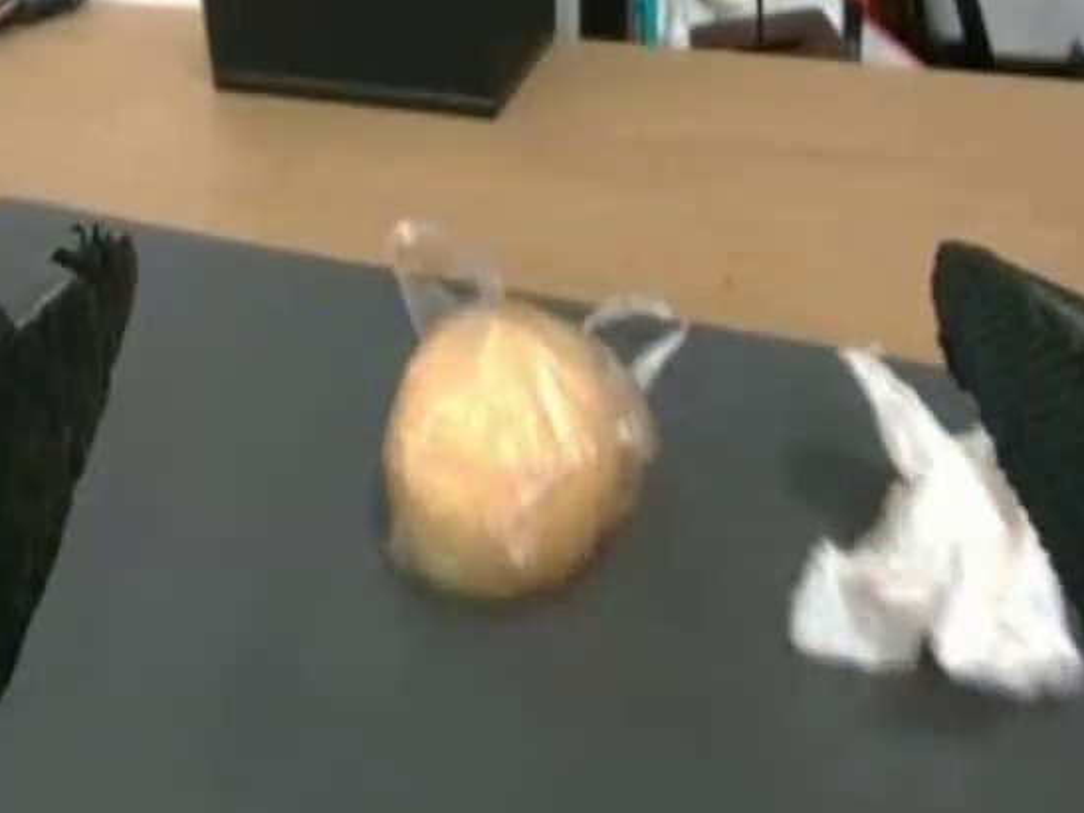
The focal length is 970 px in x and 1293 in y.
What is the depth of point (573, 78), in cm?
60.7
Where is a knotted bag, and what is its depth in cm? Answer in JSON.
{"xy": [518, 449], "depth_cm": 28.5}
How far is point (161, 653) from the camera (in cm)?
30.5
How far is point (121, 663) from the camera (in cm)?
30.3
